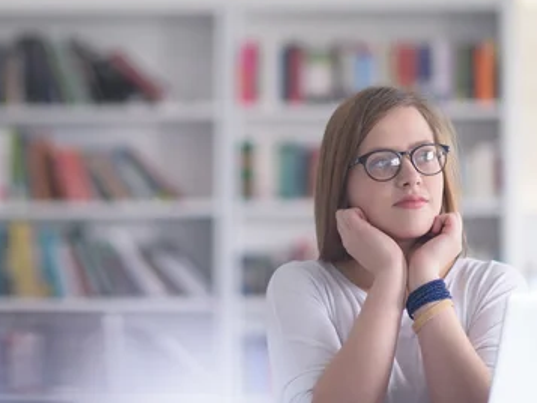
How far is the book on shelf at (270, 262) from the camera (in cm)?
510.5
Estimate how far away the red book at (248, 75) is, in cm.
512.9
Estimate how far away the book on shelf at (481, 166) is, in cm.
502.3
